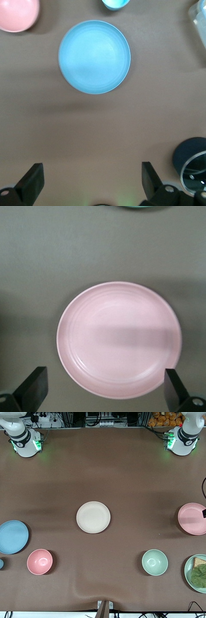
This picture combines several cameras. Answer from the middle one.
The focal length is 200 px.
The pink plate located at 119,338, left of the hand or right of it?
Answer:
right
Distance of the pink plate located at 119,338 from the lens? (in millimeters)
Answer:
337mm
